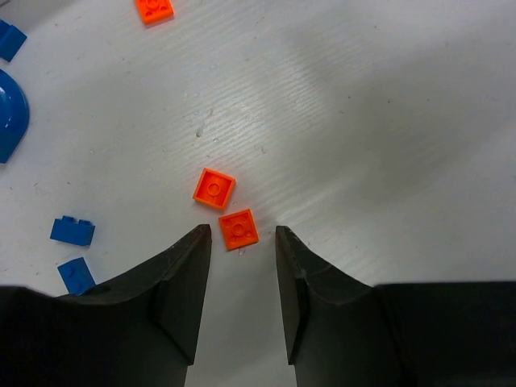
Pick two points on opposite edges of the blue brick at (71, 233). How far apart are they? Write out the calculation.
Actual span ≈ 1.1 cm
Opposite edges: (70, 243), (75, 219)
Span in the image = √((75 - 70)² + (243 - 219)²) = 25 px
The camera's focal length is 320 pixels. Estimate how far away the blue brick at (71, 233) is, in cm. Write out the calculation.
Distance = focal length · actual span / span in the image = 320 · 1.1 / 25 = 14.1 cm
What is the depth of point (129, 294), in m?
0.070
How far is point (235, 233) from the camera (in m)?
0.152
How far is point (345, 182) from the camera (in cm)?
16.0
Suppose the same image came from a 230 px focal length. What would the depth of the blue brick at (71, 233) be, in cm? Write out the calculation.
Distance = focal length · actual span / span in the image = 230 · 1.1 / 25 = 10.1 cm
